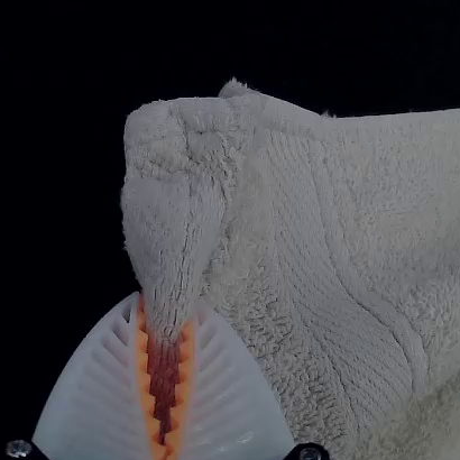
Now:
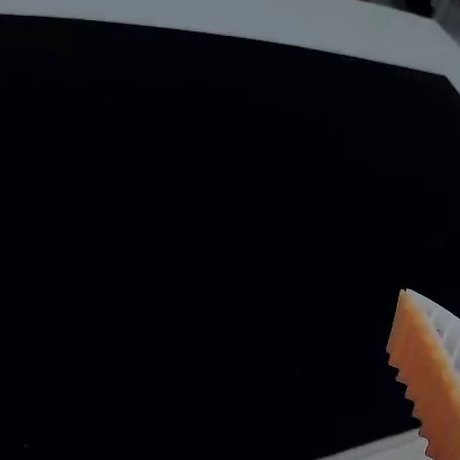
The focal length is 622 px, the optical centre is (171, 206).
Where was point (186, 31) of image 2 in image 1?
out of view
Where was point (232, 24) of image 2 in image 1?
out of view
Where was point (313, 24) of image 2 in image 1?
out of view
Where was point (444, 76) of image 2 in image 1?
out of view
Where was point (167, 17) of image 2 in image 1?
out of view
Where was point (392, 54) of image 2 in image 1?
out of view
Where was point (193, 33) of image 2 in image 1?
out of view
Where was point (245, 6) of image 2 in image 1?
out of view
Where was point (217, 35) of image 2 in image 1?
out of view
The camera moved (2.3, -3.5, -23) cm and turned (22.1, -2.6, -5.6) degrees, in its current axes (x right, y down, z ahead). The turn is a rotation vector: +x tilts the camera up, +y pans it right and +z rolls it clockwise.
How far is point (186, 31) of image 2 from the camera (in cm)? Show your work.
Same point in image 1: out of view, so can't triangulate
Depth by eye ≈ 77.3 cm
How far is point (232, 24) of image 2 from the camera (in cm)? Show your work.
Same point in image 1: out of view, so can't triangulate
Depth by eye ≈ 84.2 cm
